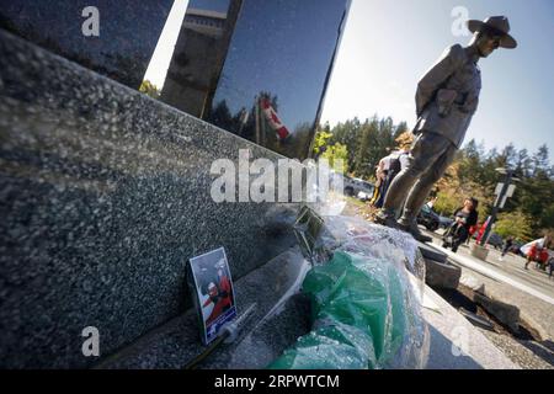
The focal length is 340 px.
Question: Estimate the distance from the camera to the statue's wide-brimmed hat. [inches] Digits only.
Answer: 102.6

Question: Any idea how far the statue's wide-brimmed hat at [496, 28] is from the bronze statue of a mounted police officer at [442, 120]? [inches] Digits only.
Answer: 29.8

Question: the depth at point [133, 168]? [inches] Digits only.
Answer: 27.2

